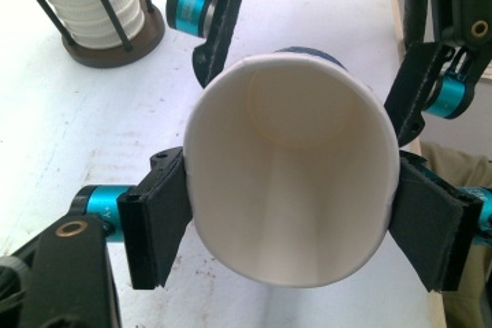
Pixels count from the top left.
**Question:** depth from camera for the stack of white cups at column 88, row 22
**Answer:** Maybe 0.278 m.

